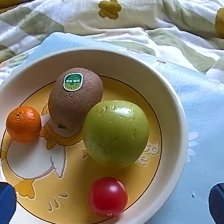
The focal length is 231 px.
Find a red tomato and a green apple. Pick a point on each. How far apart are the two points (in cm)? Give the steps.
Red tomato: at (107, 196), depth ~ 16.5 cm
Green apple: at (116, 133), depth ~ 16.7 cm
Gap in the image plane ~ 4.8 cm
Depth gap = 16.7 - 16.5 = 0.2 cm
Distance = sqrt(gap in the image plane**2 + depth gap**2) = sqrt(4.8**2 + 0.2**2) = 4.8 cm
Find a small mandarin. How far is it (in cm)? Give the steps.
Pixel: (23, 124)
Opposite edges: (23, 105), (23, 143)
Span in the image = 143 - 105 = 38 px
Actual span ~ 3.6 cm
Depth = focal length * actual span / span in the image = 231 * 3.6 / 38 = 21.9 cm
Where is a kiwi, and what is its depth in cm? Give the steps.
Pixel: (75, 98)
Opposite edges: (65, 130), (84, 68)
Span in the image = sqrt((84 - 65)**2 + (130 - 68)**2) = 65 px
Actual span ~ 6.3 cm
Depth = focal length * actual span / span in the image = 231 * 6.3 / 65 = 22.4 cm
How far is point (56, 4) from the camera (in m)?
0.602
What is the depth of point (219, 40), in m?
0.538
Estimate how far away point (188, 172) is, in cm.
20.1
